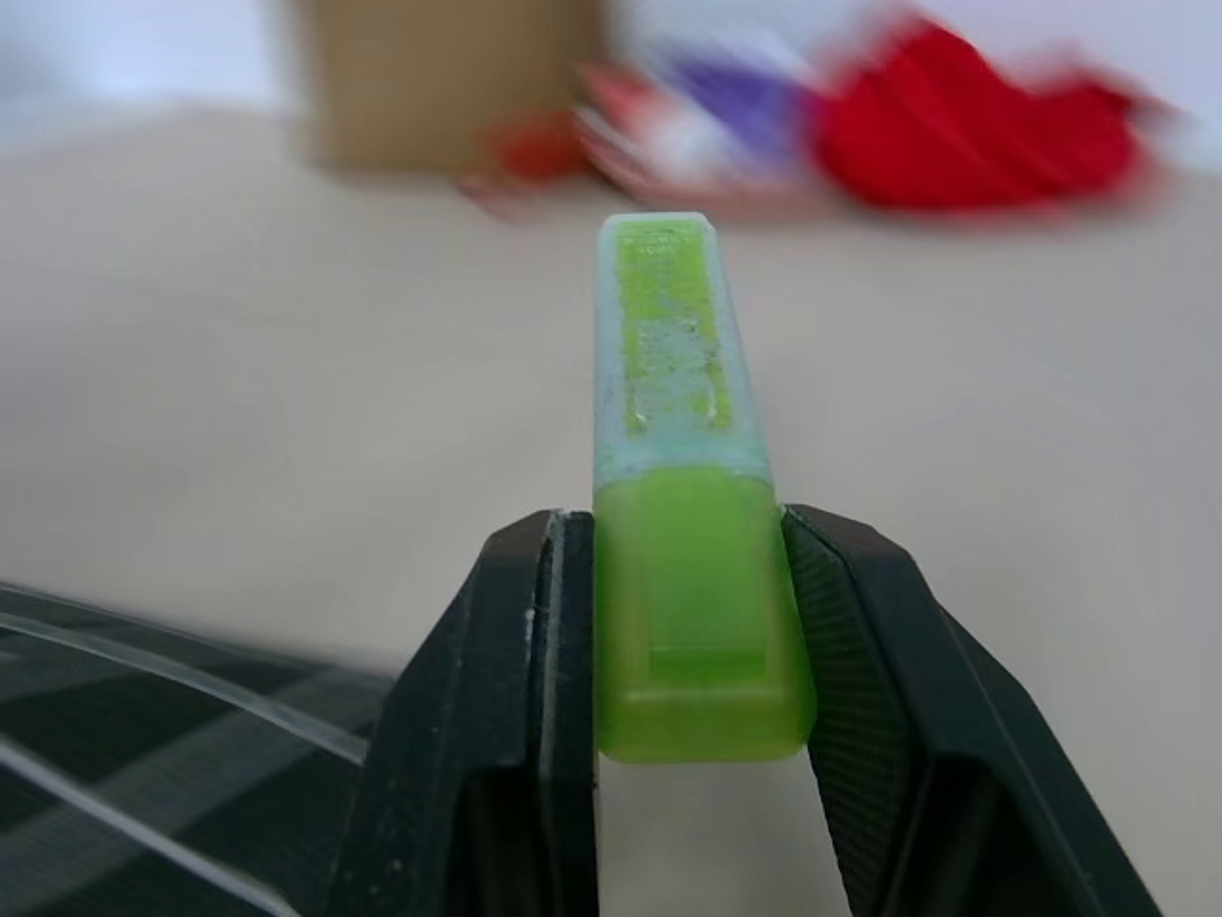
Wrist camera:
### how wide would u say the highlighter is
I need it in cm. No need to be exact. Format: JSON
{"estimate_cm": 2}

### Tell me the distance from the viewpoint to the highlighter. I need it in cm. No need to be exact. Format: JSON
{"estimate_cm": 9}

